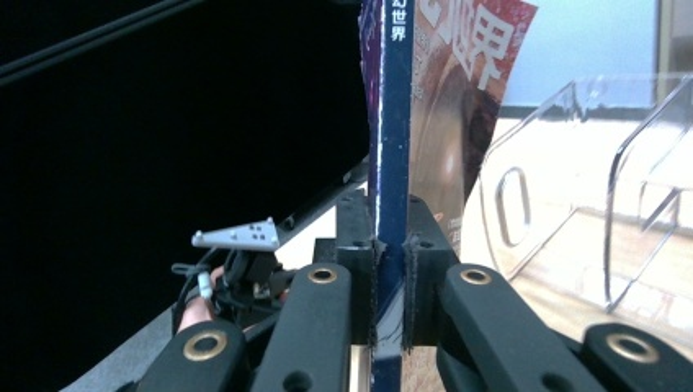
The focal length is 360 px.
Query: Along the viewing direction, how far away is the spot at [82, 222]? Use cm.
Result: about 106.3 centimetres
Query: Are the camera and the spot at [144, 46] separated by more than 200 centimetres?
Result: no
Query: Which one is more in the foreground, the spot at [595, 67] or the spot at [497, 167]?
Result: the spot at [497, 167]
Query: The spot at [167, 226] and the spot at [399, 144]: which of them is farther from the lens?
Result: the spot at [167, 226]
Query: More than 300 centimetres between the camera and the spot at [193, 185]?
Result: no
